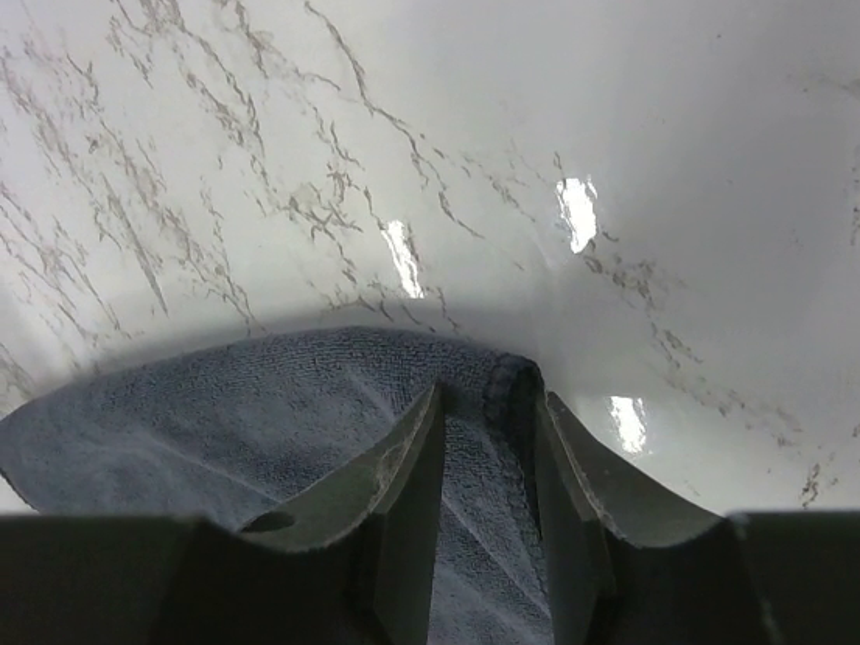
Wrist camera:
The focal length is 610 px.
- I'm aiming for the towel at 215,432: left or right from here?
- Left
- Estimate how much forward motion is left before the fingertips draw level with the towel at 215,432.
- 1.0 inches
